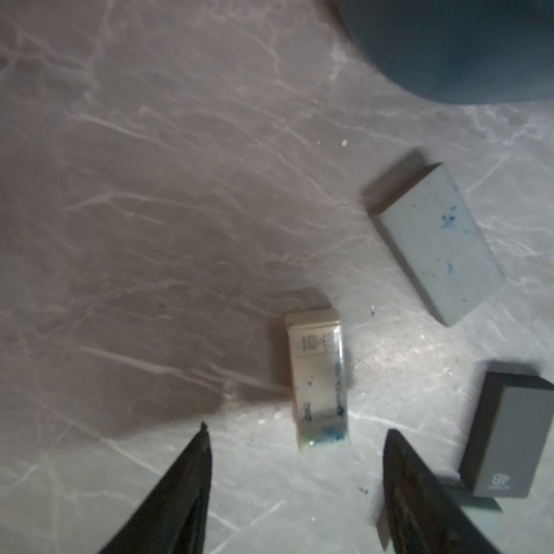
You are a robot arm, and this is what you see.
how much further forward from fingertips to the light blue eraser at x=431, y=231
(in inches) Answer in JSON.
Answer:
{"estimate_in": 1.1}
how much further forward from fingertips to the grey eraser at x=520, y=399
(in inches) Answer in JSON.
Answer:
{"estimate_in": 0.7}
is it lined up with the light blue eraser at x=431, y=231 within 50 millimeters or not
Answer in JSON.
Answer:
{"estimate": false}
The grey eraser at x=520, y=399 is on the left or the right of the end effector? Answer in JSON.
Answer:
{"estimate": "right"}
